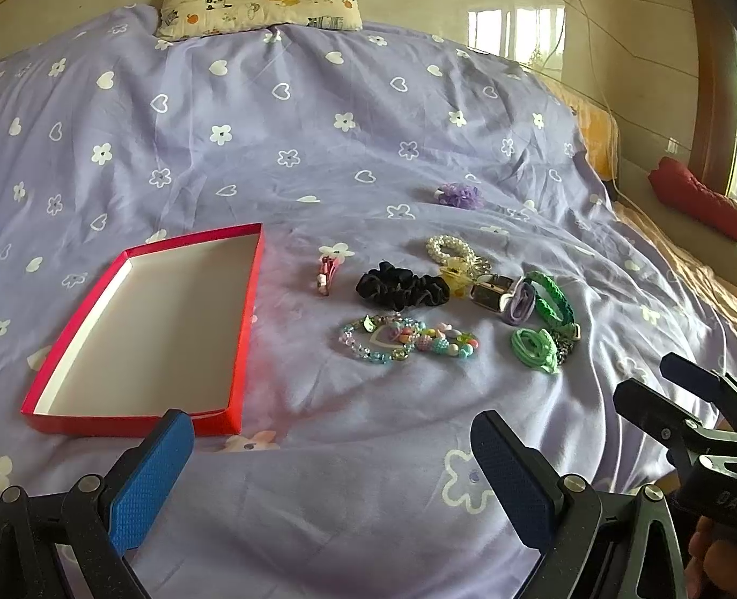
Identify whichever of the spot at pixel (110, 96) and the spot at pixel (191, 316) lies farther from the camera. Answer: The spot at pixel (110, 96) sits farther back.
Is it the case that the spot at pixel (318, 257) is closer to the camera than the spot at pixel (431, 219)? Answer yes or no. Answer: Yes.
Please give distance of the spot at pixel (110, 96) from the spot at pixel (191, 316). Answer: Just about 20.1 in.
The spot at pixel (603, 265) or the spot at pixel (443, 124): which one is farther away from the camera? Answer: It's the spot at pixel (443, 124).
Estimate the distance from the camera to the spot at pixel (482, 170). Answer: Its depth is about 26.4 in.
